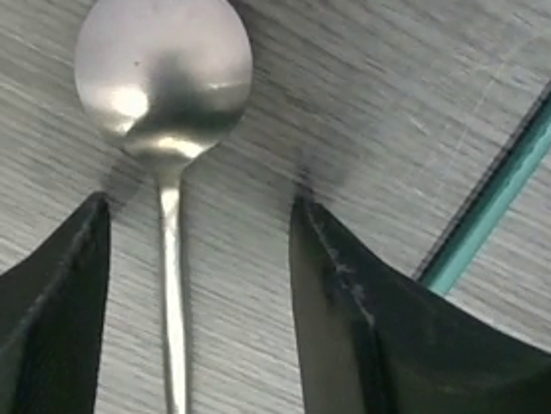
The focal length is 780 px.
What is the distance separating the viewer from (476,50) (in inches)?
5.26

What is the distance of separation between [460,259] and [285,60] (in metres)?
0.05

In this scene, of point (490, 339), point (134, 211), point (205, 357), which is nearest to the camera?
point (490, 339)

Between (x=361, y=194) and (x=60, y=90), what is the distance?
0.06 meters

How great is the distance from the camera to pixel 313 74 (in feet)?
0.45

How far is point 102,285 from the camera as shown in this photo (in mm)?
133

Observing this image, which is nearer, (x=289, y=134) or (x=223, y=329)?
(x=289, y=134)

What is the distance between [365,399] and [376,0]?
7.1cm

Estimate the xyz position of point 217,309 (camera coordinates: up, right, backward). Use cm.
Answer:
(-2.1, -1.2, -16.7)

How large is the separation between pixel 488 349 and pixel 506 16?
6.9 centimetres

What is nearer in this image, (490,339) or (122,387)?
(490,339)

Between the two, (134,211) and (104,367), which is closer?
(134,211)

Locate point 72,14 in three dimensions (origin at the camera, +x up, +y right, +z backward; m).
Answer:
(0.032, -0.034, -0.128)

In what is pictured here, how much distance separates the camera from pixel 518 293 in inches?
6.52

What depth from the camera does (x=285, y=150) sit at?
0.14 m

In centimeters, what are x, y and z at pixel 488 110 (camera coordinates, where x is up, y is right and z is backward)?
(1.7, 3.8, -14.0)

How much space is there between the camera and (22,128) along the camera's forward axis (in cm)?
14.0

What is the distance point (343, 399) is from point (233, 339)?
8.0 cm

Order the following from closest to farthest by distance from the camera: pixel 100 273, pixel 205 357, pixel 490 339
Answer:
pixel 490 339, pixel 100 273, pixel 205 357

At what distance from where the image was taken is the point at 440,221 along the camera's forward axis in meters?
0.15

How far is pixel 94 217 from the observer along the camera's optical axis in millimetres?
134

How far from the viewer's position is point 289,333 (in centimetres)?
17.1

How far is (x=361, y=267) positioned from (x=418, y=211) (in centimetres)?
4.6
